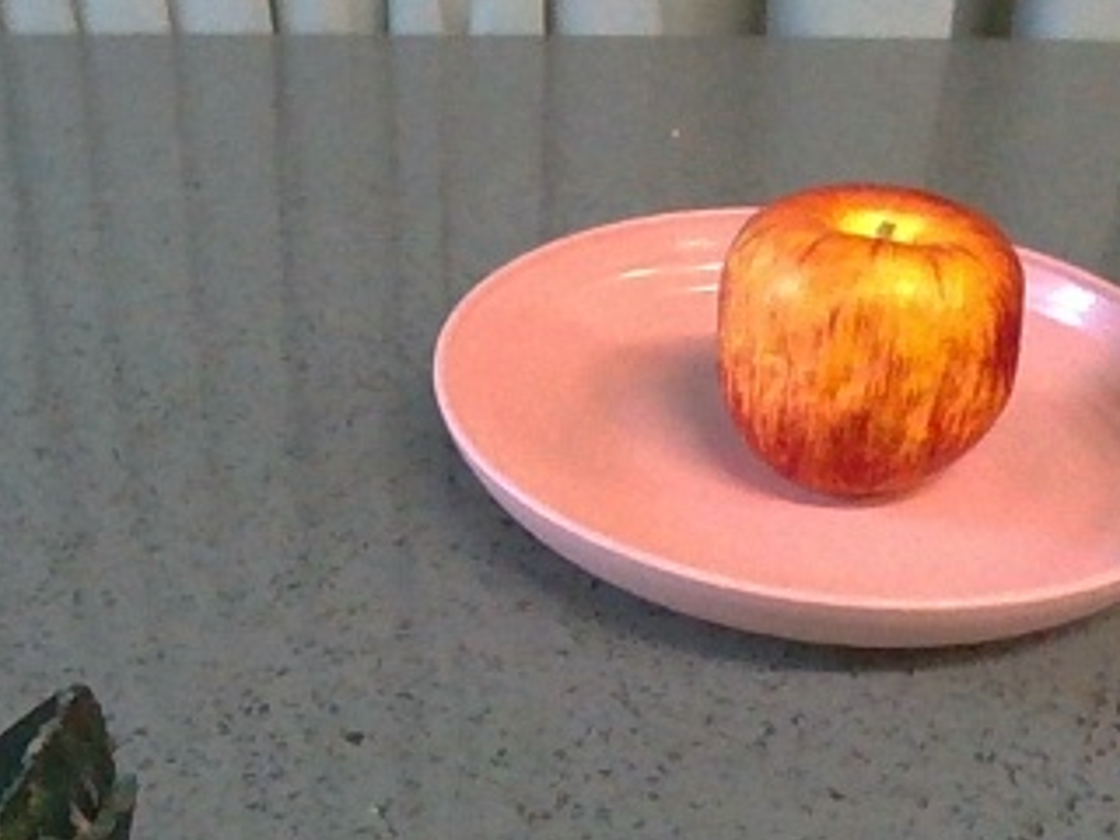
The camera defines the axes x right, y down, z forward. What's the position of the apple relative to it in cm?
(6.8, -2.3, 29.2)
